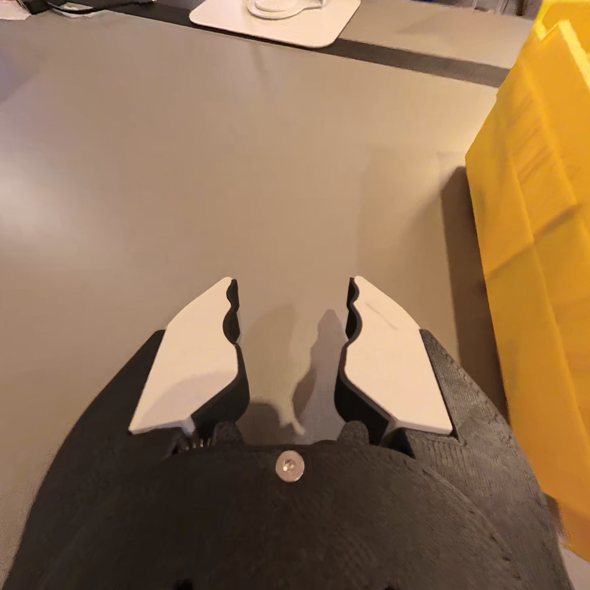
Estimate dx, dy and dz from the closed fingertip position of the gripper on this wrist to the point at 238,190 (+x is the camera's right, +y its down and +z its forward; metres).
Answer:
(-0.053, -0.092, 0.091)

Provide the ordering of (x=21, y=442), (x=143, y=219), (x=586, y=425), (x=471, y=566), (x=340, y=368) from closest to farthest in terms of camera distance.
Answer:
(x=471, y=566) → (x=340, y=368) → (x=586, y=425) → (x=21, y=442) → (x=143, y=219)

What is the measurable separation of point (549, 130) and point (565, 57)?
0.115 ft

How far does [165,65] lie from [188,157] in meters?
0.184

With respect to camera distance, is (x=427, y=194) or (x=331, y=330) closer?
(x=331, y=330)

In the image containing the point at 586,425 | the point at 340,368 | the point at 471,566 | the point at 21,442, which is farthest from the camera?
the point at 21,442

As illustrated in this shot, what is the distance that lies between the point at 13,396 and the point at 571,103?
369 millimetres

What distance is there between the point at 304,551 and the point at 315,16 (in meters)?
0.551

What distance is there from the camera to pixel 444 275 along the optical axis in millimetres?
197

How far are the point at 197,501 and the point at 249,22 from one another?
1.748ft

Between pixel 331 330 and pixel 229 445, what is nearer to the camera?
pixel 229 445

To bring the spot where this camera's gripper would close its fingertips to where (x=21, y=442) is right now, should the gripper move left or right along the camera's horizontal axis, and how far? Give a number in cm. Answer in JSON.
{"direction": "left", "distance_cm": 16.9}

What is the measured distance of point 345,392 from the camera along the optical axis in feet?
0.235

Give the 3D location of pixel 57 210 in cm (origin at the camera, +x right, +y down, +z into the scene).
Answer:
(-22.0, -7.8, 22.9)

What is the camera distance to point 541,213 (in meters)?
0.138

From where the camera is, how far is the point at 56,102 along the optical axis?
11.61 inches

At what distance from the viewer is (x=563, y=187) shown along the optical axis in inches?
4.93

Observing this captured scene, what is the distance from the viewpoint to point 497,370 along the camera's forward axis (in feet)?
0.550

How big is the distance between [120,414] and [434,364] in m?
0.089

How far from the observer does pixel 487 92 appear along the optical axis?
0.289m

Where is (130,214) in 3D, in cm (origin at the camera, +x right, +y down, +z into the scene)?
(-15.0, -7.4, 22.6)

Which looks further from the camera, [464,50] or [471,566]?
[464,50]

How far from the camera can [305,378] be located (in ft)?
0.550

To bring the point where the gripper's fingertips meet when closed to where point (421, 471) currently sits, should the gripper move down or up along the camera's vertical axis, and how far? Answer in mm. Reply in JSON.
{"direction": "down", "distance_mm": 43}

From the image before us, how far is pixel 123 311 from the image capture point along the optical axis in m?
0.188

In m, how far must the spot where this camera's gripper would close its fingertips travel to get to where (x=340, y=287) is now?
0.062

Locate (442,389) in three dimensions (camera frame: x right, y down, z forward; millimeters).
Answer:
(41, 26, 69)
